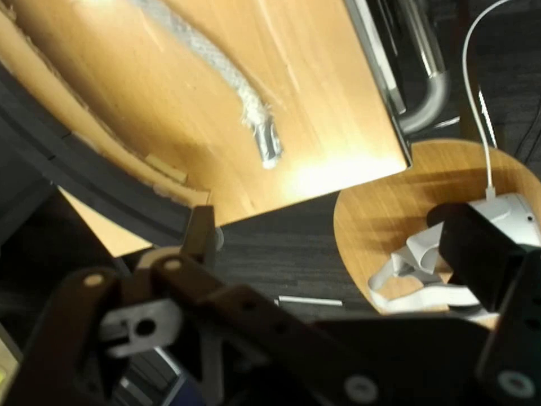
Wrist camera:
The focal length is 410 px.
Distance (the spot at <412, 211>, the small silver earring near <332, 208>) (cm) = no small silver earring visible
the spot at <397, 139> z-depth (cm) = 43.7
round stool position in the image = <378, 208>
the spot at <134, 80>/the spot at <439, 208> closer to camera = spot at <134, 80>
